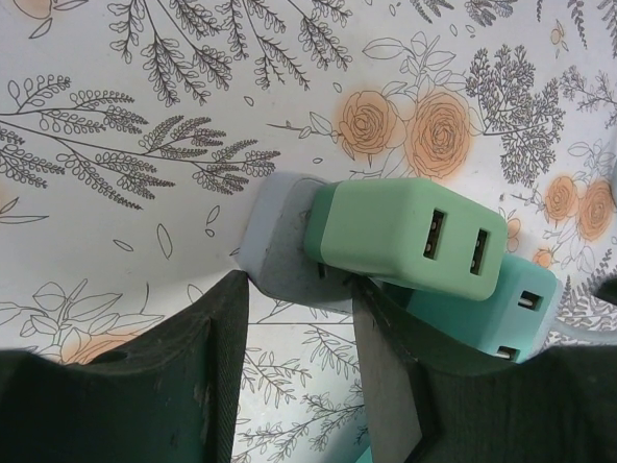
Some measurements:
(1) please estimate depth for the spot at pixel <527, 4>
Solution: 0.202 m, roughly.
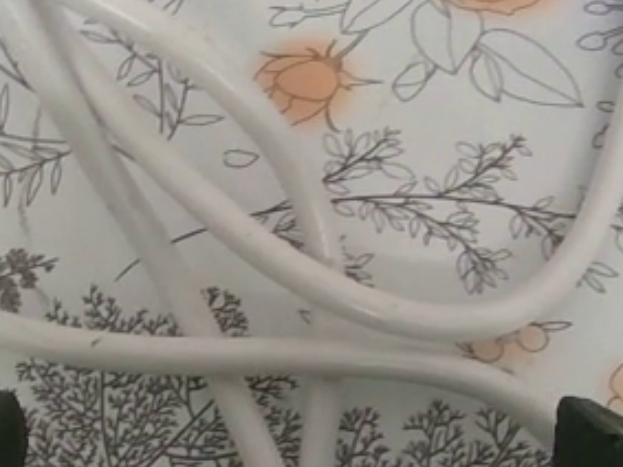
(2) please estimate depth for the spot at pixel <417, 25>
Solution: 0.195 m, roughly.
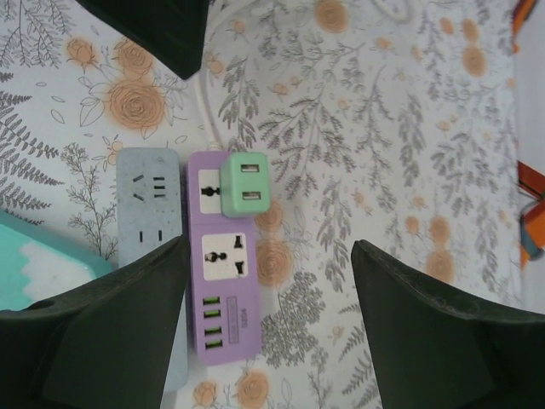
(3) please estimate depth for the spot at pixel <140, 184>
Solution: 0.241 m, roughly.
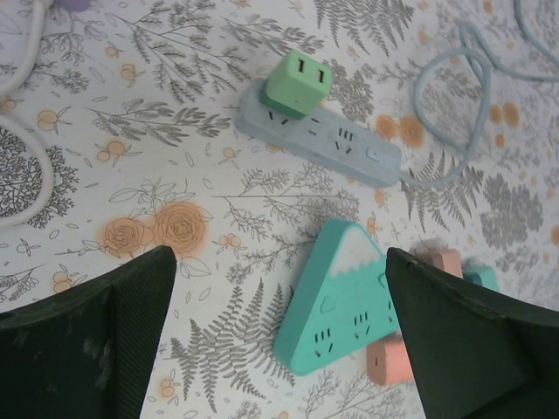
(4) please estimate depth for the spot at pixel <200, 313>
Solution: 0.277 m, roughly.
